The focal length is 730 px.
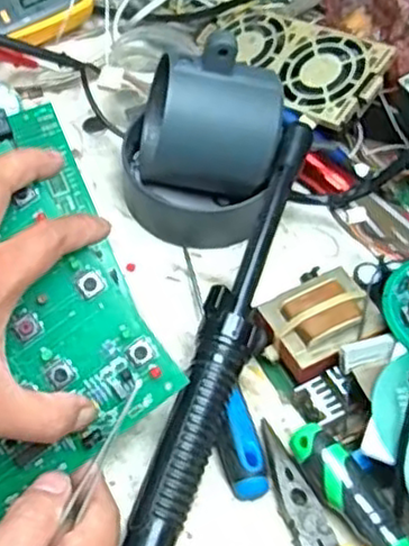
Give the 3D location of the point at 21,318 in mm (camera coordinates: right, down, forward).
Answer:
(-94, 23, 367)

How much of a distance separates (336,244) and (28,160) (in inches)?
8.57

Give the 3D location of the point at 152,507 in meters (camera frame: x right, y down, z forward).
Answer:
(-0.026, 0.114, 0.356)

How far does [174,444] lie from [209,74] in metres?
0.214

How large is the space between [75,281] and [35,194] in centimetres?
5.1

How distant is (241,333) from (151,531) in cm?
11.4

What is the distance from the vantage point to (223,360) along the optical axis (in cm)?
39.5

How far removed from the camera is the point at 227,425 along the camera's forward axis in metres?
0.390

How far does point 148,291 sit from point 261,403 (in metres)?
0.105

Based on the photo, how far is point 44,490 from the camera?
0.332 m

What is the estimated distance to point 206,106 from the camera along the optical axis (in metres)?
0.436

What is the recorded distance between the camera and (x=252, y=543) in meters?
0.378

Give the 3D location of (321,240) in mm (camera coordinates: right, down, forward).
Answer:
(74, -21, 489)

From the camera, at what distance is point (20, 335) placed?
36.7 cm

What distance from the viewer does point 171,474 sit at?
14.36 inches

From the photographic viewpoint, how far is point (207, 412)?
384 millimetres

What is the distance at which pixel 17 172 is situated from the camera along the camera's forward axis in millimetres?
348
